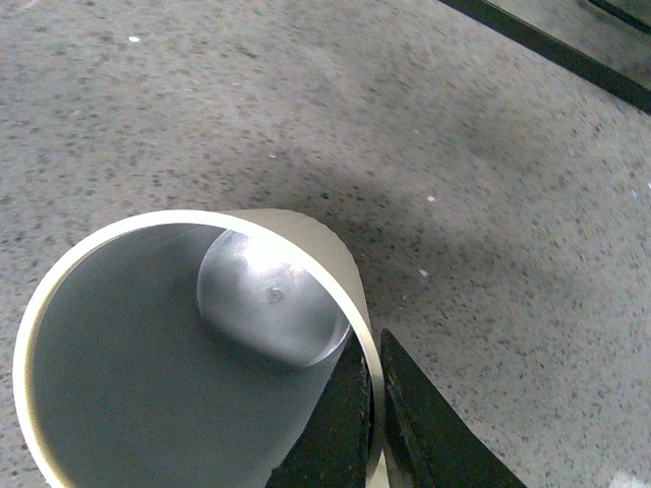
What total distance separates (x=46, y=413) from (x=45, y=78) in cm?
16.8

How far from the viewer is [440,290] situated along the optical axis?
0.197m

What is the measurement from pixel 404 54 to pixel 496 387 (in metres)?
0.170

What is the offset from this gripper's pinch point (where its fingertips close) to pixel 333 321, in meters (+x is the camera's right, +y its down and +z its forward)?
(-0.005, 0.008, 0.067)

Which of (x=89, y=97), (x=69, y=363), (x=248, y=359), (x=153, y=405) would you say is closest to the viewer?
(x=69, y=363)

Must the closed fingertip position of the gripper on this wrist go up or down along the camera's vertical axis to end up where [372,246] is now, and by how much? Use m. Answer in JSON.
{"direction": "up", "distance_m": 0.024}

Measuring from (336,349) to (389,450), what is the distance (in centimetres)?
8.8

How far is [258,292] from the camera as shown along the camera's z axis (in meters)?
0.166

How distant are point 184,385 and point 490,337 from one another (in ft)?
0.474

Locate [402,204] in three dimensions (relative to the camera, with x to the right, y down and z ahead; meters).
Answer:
(0.037, -0.021, 0.195)

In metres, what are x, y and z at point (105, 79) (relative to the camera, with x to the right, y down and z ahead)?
(-0.102, -0.079, 0.186)

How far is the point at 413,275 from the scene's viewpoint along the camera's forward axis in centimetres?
19.6

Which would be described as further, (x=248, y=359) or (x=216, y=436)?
(x=248, y=359)

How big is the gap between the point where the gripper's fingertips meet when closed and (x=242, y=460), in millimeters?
51

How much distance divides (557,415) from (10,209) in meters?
0.281

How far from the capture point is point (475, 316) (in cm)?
19.8

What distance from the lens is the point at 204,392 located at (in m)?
0.133

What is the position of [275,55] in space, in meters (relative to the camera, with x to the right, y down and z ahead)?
(-0.024, -0.092, 0.191)

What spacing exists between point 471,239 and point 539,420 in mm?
98

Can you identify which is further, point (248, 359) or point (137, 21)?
point (137, 21)

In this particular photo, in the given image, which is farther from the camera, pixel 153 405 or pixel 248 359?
pixel 248 359

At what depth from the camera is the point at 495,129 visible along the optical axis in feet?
0.649

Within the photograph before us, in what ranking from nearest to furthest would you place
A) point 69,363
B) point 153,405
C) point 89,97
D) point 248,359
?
point 69,363 → point 153,405 → point 248,359 → point 89,97

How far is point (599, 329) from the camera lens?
0.664ft

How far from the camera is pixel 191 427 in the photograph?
0.116 metres

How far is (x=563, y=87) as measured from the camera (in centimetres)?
20.0

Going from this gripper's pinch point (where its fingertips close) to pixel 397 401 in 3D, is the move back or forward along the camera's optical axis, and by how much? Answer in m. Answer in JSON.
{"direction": "back", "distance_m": 0.026}
